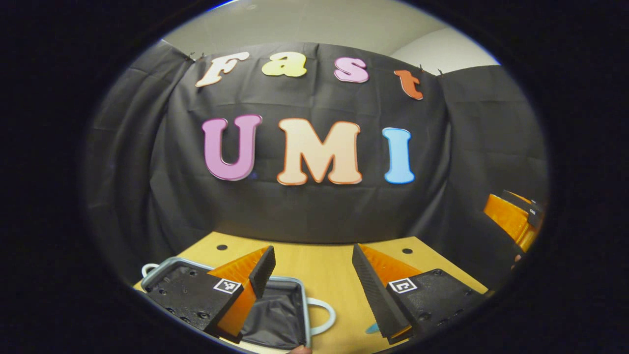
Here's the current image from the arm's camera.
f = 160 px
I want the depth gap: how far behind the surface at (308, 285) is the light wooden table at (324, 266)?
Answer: 0.107 m
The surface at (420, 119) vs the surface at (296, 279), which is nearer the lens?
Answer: the surface at (296, 279)
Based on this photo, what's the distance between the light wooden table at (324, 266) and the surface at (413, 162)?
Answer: 0.626 m
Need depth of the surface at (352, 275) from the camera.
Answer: 0.419 m
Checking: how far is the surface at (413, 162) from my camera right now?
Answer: 0.627 m
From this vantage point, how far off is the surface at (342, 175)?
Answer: 0.614 m
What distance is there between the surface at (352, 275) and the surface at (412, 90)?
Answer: 1.044 m
